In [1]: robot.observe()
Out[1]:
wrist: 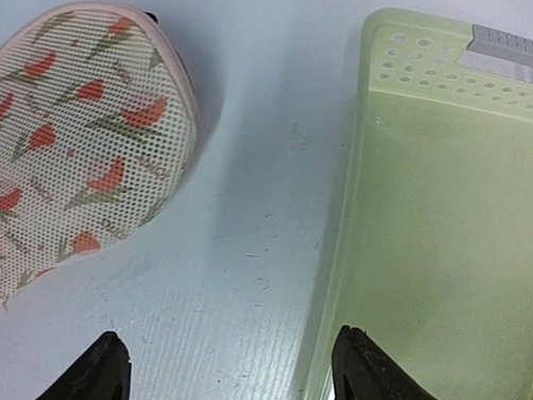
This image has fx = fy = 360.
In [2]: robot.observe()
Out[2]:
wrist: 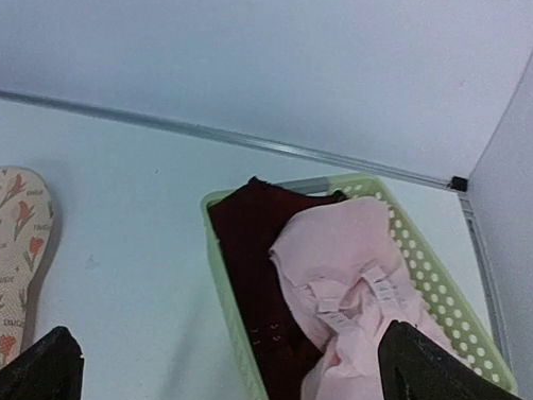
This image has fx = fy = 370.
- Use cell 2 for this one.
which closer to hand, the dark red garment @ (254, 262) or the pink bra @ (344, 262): the dark red garment
